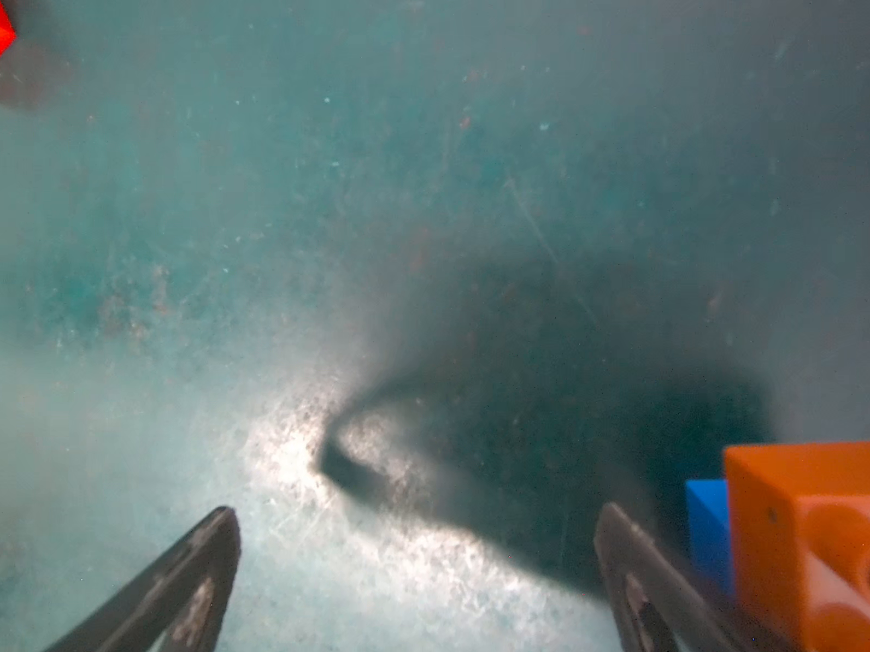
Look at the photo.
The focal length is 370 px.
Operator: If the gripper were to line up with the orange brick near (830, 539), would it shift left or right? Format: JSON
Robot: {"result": "right"}
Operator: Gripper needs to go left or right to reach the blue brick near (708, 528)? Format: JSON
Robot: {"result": "right"}
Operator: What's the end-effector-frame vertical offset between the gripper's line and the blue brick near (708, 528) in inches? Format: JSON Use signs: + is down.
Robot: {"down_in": -0.5}
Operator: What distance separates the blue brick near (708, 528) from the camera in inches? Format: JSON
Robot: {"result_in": 3.2}
